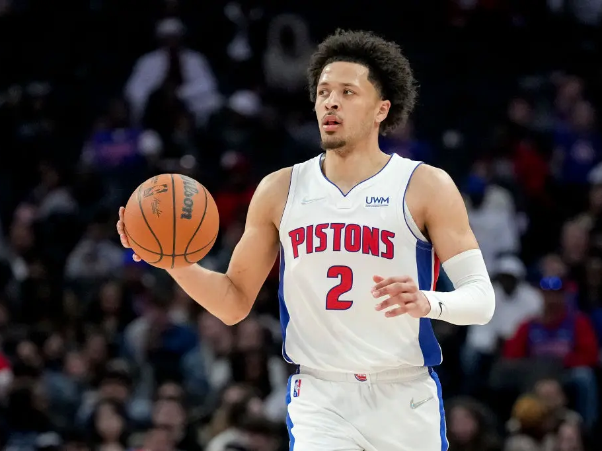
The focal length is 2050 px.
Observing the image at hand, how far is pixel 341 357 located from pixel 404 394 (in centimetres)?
34

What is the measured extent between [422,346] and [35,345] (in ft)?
35.3

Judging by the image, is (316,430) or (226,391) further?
(226,391)

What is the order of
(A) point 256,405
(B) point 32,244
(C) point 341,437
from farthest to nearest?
(B) point 32,244
(A) point 256,405
(C) point 341,437

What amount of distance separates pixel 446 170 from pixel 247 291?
13063mm

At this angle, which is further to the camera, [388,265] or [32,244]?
[32,244]

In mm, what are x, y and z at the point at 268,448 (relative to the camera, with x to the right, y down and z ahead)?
(-257, 1770, 16218)

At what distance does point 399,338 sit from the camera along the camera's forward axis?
9.52 meters

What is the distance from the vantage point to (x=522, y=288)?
2027 centimetres

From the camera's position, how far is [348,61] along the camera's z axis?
33.7ft

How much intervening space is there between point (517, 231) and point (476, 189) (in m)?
0.74

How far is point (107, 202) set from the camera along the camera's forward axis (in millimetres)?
23215

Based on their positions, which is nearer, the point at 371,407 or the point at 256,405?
the point at 371,407

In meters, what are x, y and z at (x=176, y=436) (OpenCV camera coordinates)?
(-1.05, 1.77, 17.15)

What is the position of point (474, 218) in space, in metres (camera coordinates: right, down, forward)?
(1.85, -0.08, 21.83)

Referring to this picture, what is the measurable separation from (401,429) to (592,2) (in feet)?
64.5

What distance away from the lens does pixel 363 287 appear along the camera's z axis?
9.50 meters

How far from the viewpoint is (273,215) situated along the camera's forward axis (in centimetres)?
1020

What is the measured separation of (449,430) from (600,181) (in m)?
7.14

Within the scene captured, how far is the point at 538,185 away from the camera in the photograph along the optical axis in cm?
2358

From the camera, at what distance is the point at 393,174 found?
9970 mm

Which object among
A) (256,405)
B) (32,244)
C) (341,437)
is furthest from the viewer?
(32,244)

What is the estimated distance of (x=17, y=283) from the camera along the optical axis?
2190 centimetres
